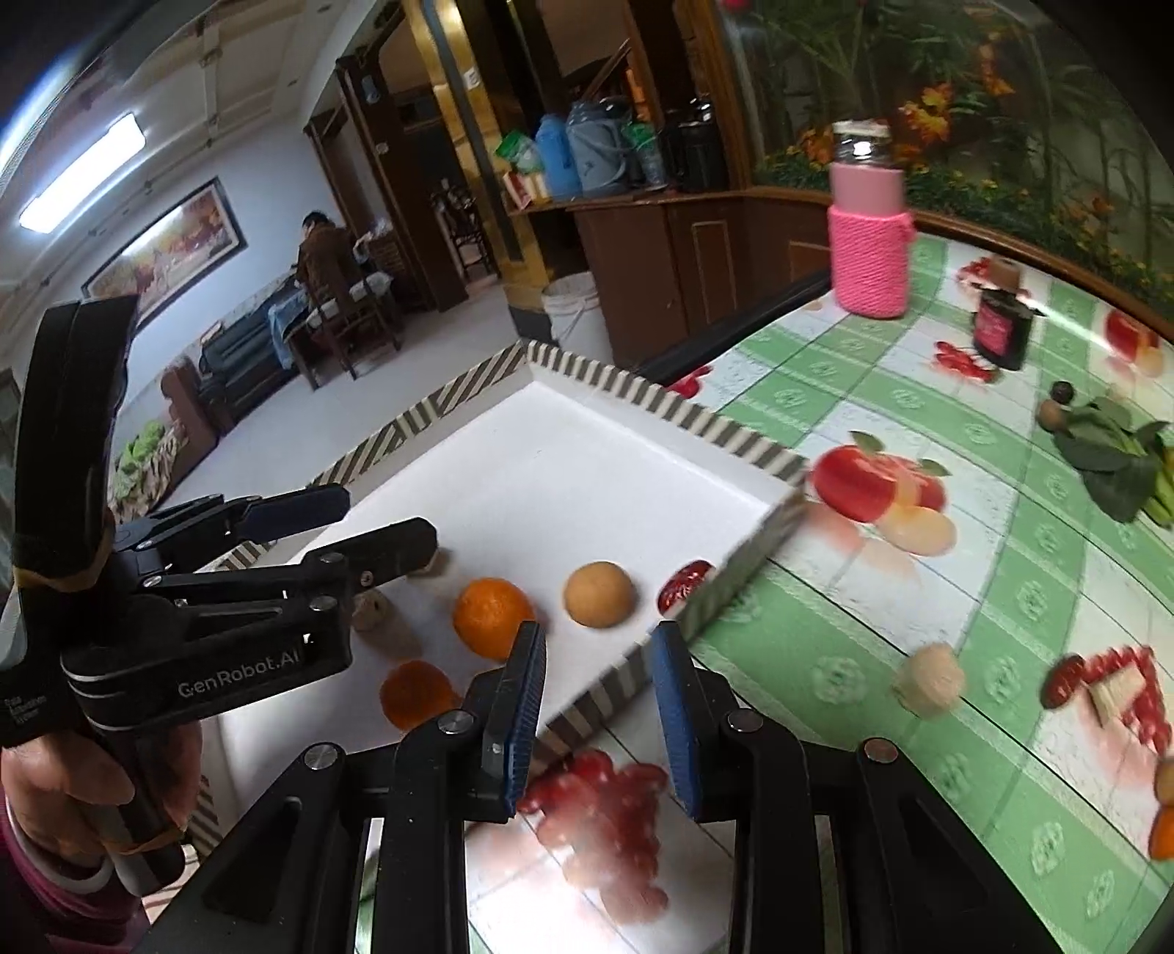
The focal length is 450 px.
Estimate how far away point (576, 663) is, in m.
0.18
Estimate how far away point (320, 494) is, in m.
0.18
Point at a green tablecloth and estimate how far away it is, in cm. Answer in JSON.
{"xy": [844, 585], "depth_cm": 18.0}
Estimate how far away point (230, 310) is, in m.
3.12
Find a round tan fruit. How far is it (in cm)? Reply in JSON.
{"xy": [601, 592], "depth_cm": 17.5}
